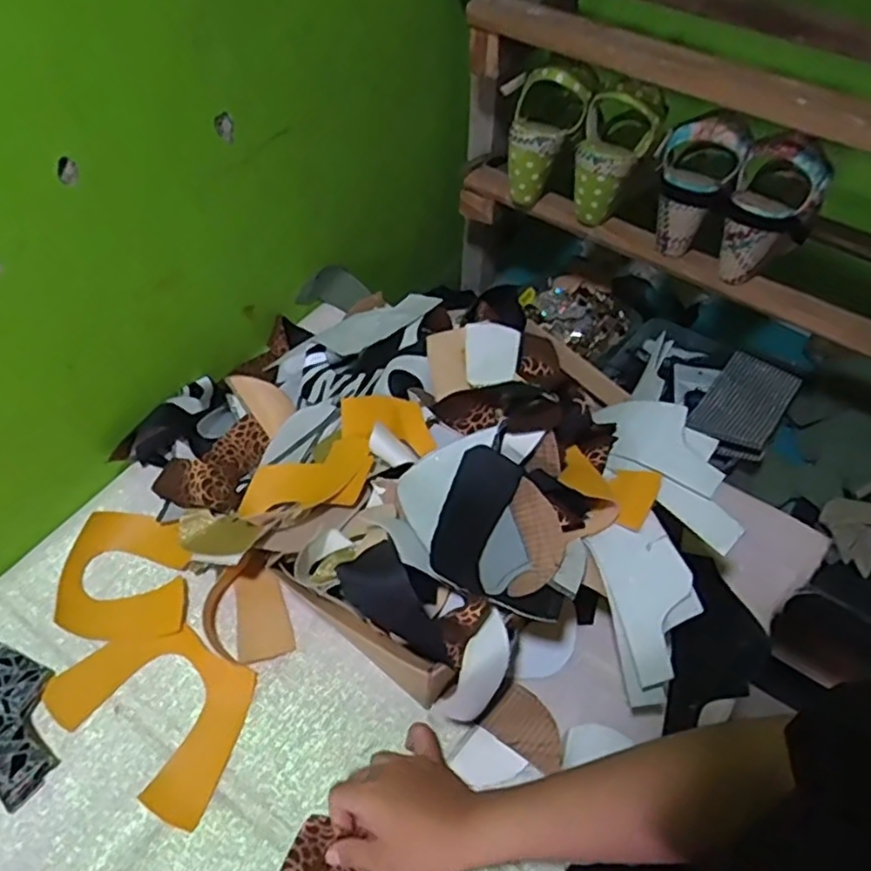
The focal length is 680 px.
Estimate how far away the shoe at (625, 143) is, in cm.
73.7
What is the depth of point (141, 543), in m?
0.62
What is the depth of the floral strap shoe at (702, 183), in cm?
71.0
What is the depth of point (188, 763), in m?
0.57
